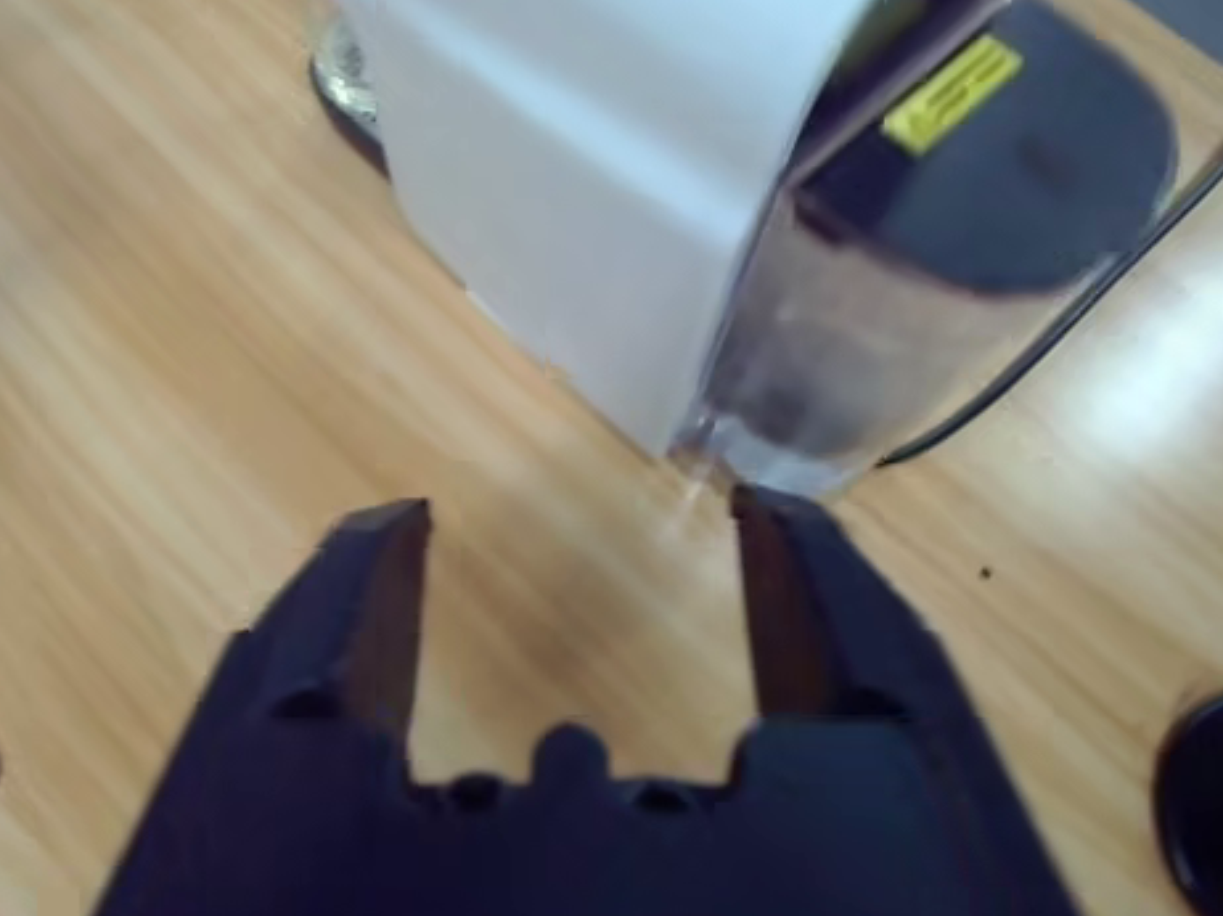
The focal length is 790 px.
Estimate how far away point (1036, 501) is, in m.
0.349
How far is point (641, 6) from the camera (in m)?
0.184
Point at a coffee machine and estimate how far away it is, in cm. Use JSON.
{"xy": [747, 141], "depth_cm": 18.7}
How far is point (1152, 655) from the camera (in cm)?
32.9
